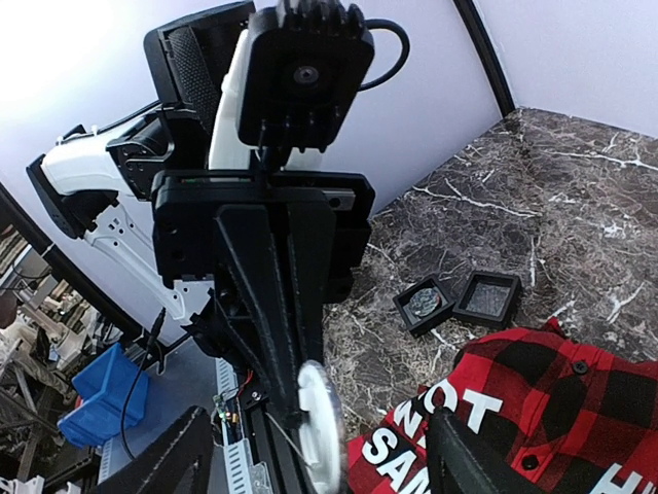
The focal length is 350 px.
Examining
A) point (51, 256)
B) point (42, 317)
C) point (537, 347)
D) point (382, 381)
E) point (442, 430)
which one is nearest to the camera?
point (442, 430)

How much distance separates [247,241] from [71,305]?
1217 mm

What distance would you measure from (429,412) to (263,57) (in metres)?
0.27

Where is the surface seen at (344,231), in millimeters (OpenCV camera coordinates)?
(12, -8, 166)

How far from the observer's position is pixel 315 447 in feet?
0.30

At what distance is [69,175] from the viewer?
314 millimetres

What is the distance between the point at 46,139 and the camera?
0.50 meters

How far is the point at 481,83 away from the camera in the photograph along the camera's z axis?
702 mm

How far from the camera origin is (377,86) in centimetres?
64.4

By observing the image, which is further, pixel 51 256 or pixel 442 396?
pixel 51 256

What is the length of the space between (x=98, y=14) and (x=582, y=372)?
796mm

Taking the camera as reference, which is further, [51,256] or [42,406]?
[42,406]

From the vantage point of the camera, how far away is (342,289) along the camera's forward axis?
0.604 ft

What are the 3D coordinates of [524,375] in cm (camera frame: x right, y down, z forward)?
(14.4, 9.0, 20.7)

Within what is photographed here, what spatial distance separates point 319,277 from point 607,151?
0.60 metres

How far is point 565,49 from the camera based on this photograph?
0.47 meters

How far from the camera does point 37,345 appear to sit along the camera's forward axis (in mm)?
2347
